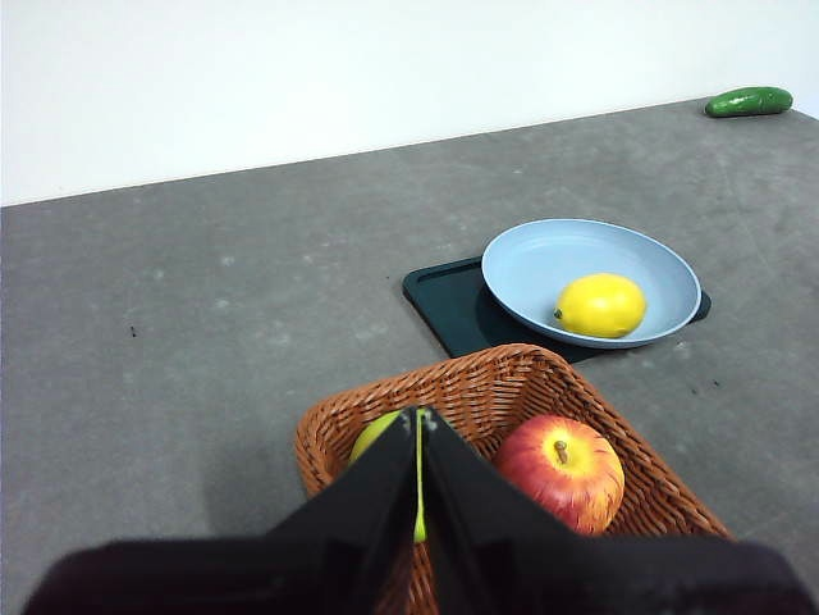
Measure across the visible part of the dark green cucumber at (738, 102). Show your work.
Actual span ≈ 15.3 cm
Edge pixels: (705, 104), (792, 99)
Span in pixels = √((792 - 705)² + (104 - 99)²) = 87 px
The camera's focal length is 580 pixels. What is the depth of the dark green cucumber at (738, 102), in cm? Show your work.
Distance from the camera = focal length × actual span / span in pixels = 580 × 15.3 / 87 = 102.0 cm
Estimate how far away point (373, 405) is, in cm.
38.3
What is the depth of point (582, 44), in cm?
86.7
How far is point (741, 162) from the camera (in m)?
0.830
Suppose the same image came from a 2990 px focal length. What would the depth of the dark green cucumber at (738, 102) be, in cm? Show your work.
Distance from the camera = focal length × actual span / span in pixels = 2990 × 15.3 / 87 = 525.8 cm
